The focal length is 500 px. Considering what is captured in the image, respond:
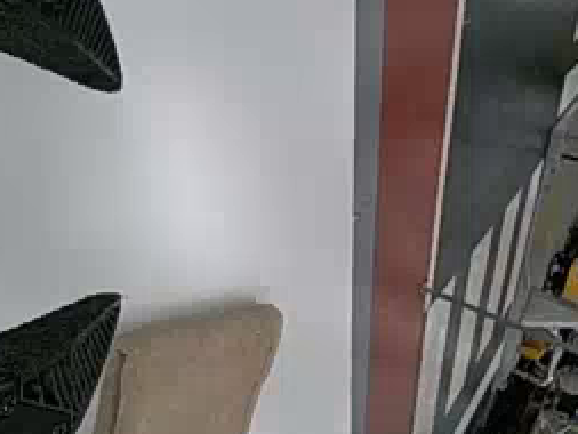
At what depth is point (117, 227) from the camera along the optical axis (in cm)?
33.1

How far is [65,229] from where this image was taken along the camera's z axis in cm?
30.1

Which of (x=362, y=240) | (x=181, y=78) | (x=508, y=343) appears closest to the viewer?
(x=181, y=78)

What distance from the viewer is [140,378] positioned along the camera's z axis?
375mm

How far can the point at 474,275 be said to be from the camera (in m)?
4.573

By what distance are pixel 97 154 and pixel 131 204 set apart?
45 mm

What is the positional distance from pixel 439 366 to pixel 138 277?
4.497 metres

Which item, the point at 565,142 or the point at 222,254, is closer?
the point at 222,254

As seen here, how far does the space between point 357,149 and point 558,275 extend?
24.329ft

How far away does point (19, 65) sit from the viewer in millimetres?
252

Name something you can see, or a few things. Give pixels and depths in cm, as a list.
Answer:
- towel (188, 389): 42.6 cm

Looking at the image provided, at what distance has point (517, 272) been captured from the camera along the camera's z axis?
20.549 feet

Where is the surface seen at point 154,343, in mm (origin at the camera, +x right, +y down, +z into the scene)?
(-100, 95, 379)

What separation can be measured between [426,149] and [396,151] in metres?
0.400

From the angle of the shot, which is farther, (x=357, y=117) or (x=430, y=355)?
(x=430, y=355)

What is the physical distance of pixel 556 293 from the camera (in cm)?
779.9

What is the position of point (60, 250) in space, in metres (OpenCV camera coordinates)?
(-0.137, 0.020, 0.304)

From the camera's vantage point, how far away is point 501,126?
4.010 m
